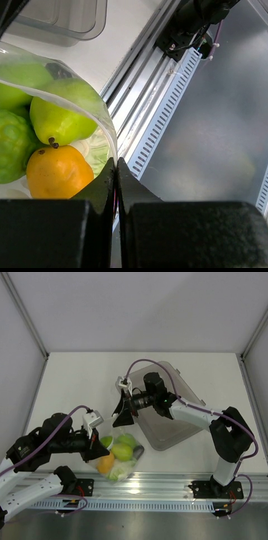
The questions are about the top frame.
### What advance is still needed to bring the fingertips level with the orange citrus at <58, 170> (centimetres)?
1.5

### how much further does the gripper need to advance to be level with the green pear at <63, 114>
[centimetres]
6.0

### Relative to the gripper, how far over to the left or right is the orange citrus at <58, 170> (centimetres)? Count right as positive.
-5.0

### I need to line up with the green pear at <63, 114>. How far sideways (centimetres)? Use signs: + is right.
-4.8

